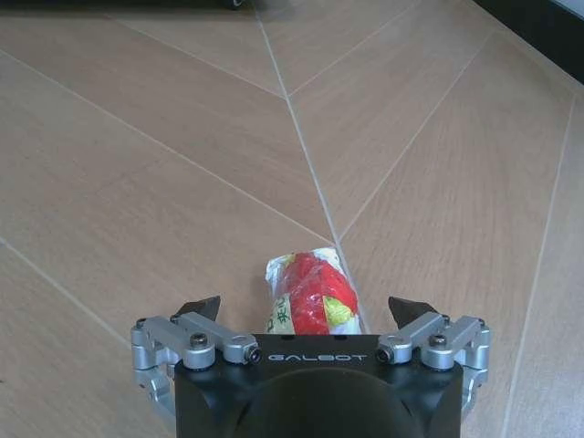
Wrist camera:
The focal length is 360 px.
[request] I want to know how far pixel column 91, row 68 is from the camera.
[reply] 38.9 cm
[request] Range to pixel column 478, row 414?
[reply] 20.9 cm
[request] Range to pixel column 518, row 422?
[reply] 20.9 cm
